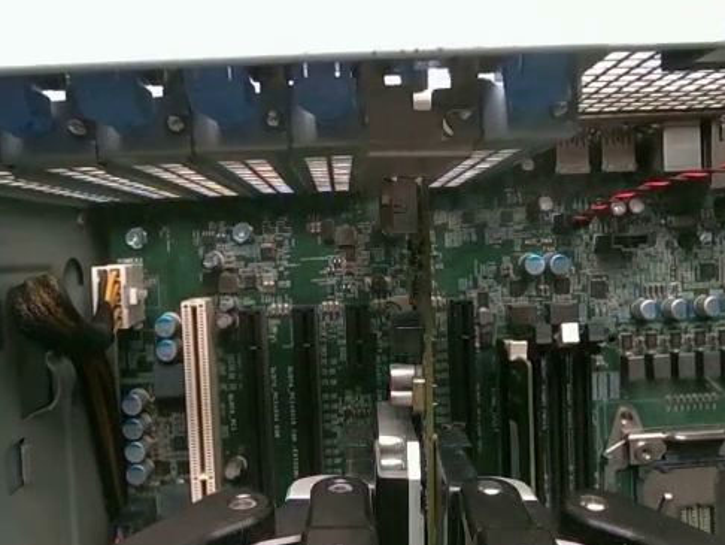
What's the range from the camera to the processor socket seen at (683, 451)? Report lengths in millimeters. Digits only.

238

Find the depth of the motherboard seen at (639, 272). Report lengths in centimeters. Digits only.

23.7

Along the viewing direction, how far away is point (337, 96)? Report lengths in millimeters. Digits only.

114

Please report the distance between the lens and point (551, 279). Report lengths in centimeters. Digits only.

23.6

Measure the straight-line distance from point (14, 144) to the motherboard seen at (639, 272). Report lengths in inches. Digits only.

8.7

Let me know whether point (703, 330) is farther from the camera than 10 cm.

yes

